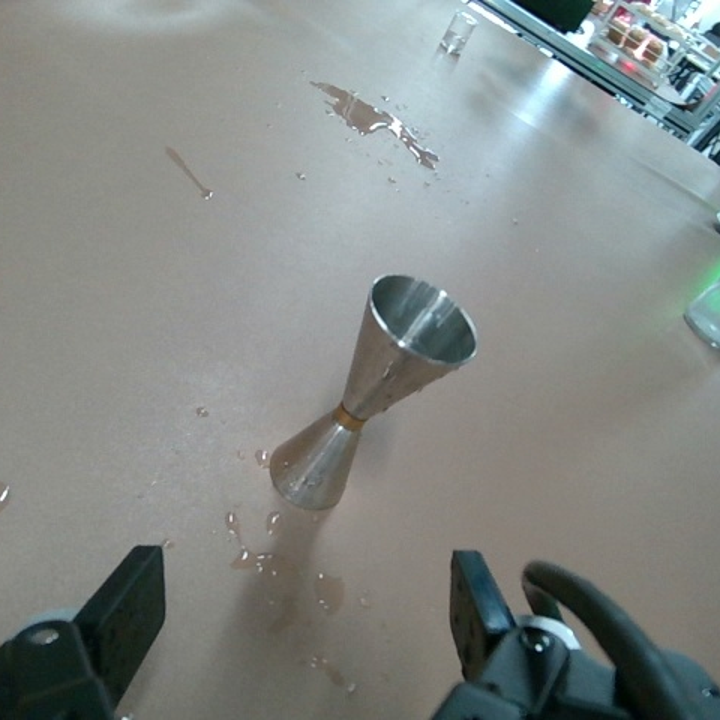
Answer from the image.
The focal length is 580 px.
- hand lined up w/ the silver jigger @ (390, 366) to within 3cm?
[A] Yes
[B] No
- [B] No
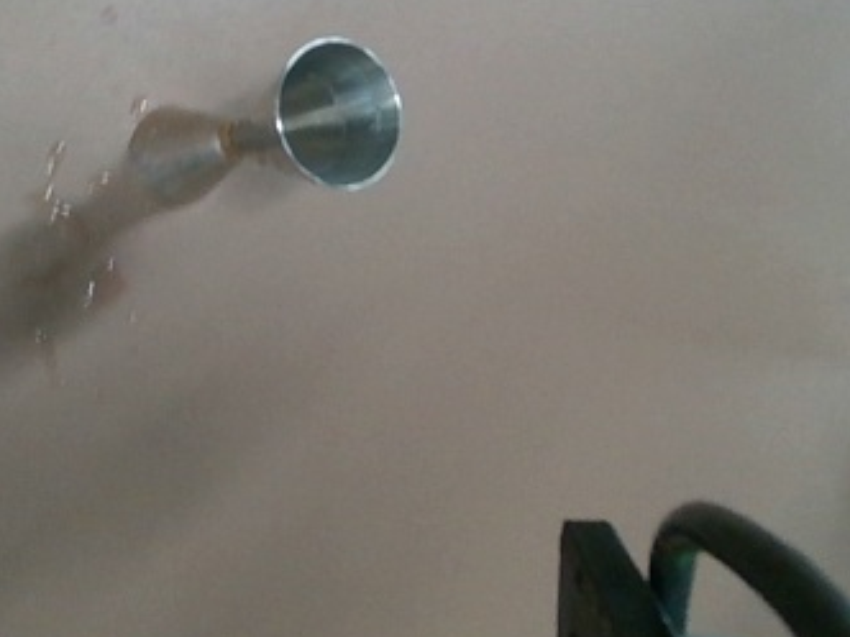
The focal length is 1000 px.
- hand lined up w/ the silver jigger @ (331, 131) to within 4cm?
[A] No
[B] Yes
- [A] No
